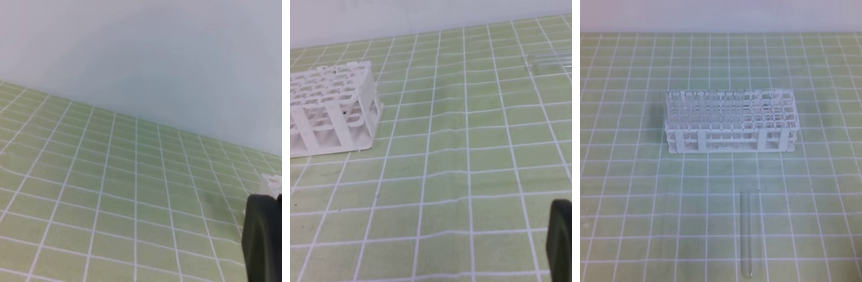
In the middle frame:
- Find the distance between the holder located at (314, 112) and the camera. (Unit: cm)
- Looks like 40.2 cm.
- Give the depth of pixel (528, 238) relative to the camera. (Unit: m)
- 0.290 m.
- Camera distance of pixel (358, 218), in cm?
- It's roughly 33.9 cm from the lens.
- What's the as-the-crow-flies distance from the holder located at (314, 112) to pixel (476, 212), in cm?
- I get 21.1 cm.
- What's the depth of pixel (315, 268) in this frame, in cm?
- About 29.9 cm from the camera.
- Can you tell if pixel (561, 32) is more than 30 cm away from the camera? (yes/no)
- yes
